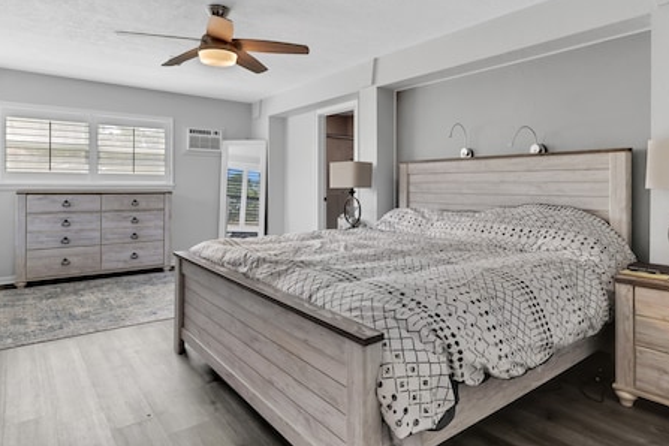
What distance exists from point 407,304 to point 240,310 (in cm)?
100

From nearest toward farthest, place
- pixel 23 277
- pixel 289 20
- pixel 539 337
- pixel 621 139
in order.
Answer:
pixel 539 337 → pixel 621 139 → pixel 289 20 → pixel 23 277

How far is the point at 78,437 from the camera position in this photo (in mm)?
2184

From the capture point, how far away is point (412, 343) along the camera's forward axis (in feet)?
4.94

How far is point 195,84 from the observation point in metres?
5.53

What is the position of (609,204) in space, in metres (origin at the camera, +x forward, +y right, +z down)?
(2.78, 1.81, -0.12)

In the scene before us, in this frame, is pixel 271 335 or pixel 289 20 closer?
pixel 271 335

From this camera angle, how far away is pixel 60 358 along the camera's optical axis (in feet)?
10.2

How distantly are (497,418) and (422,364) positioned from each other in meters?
1.03

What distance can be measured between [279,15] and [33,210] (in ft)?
11.5

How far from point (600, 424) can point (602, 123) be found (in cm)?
196

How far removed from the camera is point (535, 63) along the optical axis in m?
3.32

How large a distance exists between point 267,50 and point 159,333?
7.46 feet

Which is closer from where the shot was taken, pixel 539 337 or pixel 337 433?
pixel 337 433

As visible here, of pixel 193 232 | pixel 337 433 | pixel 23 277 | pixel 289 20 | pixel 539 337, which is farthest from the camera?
pixel 193 232

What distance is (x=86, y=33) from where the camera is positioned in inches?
149

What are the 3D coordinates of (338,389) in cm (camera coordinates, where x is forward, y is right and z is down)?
(159, 2, 57)

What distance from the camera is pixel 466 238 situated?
314cm

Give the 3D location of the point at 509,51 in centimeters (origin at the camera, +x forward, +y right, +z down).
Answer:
(317, 132, -129)

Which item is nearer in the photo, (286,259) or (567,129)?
(286,259)

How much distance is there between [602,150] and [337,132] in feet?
14.7

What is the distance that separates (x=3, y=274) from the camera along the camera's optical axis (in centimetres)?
527

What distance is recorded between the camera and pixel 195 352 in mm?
3024
